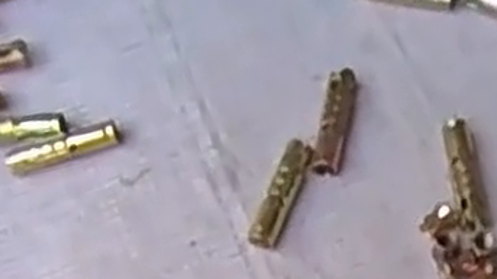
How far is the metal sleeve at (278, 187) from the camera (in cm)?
34.6
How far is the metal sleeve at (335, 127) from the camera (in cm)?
35.7
